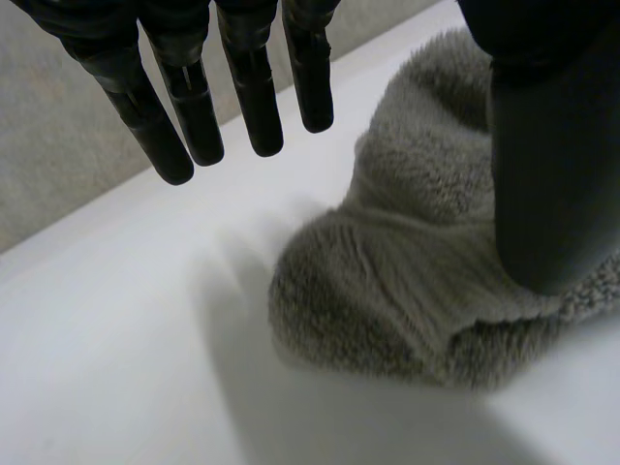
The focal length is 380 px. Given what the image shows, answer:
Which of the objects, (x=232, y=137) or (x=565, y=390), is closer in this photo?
(x=565, y=390)

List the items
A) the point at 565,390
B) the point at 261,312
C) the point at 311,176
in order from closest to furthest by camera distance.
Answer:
the point at 565,390 < the point at 261,312 < the point at 311,176

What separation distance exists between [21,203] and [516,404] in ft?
2.007

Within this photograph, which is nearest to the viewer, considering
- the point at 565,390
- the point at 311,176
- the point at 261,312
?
the point at 565,390

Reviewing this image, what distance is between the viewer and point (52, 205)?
1.746 ft

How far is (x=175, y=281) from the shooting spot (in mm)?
312

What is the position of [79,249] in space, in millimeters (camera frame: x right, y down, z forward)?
(-261, 16, 427)

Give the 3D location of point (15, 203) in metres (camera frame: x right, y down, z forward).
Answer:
(-0.402, -0.043, 0.514)

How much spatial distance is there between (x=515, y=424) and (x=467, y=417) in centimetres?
2.0

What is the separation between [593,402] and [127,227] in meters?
0.425

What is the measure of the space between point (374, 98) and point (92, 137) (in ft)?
1.263

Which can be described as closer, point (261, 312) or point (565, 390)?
point (565, 390)

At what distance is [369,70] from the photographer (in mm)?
515

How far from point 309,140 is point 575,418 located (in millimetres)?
331

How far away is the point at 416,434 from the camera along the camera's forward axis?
0.175 meters

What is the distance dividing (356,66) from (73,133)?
1.323 feet

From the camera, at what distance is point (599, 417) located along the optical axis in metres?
0.160

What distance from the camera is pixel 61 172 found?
1.714ft

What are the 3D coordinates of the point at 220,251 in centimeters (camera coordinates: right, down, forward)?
(-7.6, 1.3, 32.0)

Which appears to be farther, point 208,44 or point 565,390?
point 208,44

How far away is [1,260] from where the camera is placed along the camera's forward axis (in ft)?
1.633

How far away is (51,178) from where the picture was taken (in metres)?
0.520

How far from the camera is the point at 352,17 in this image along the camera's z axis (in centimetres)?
60.6
